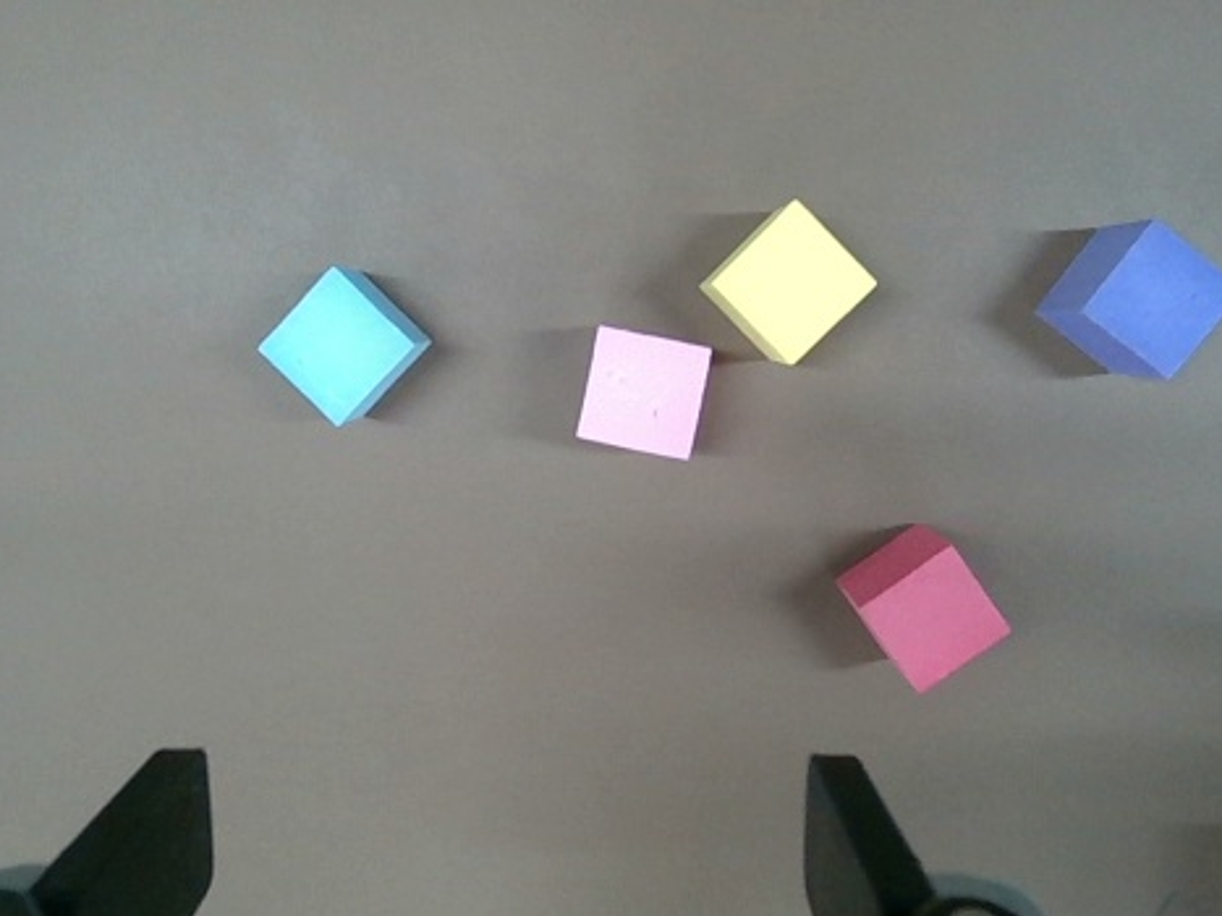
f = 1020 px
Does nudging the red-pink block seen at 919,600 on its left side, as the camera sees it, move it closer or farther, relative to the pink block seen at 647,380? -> Farther.
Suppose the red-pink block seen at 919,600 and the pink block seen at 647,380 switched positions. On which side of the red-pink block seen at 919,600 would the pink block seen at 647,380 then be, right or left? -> Right.
